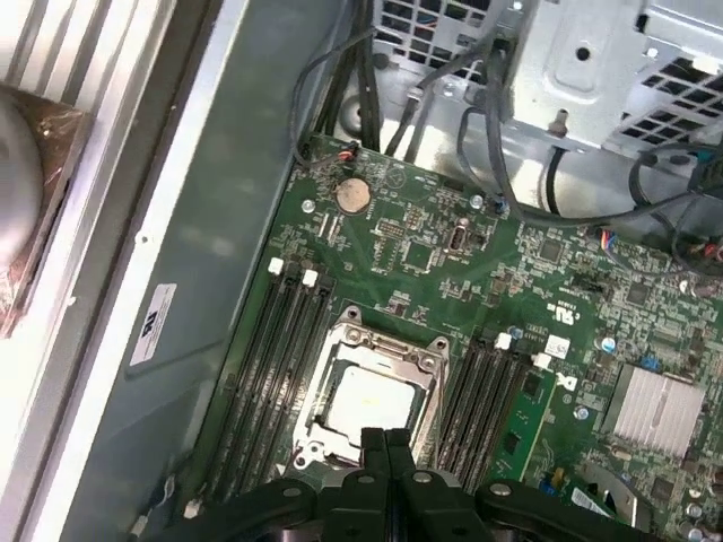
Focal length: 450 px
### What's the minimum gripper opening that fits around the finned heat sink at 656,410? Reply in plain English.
Just about 45 mm.

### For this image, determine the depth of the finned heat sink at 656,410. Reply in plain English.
Close to 255 mm.

